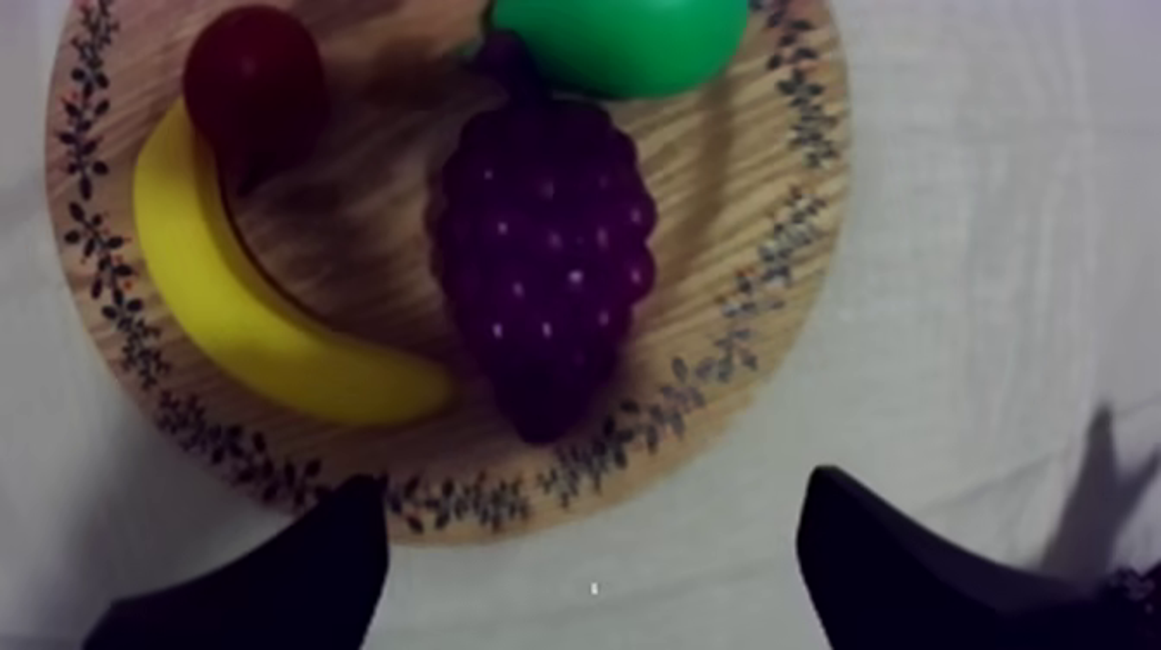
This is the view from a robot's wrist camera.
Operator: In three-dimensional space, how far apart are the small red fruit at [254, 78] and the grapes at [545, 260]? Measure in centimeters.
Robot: ~11.1 cm
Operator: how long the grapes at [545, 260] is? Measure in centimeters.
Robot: ~10.5 cm
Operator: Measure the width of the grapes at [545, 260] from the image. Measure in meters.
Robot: ~0.072 m
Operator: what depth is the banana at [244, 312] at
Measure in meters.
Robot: ~0.212 m
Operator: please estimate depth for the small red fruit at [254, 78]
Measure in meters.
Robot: ~0.183 m
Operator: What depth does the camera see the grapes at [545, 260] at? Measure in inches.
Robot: ~8.0 in
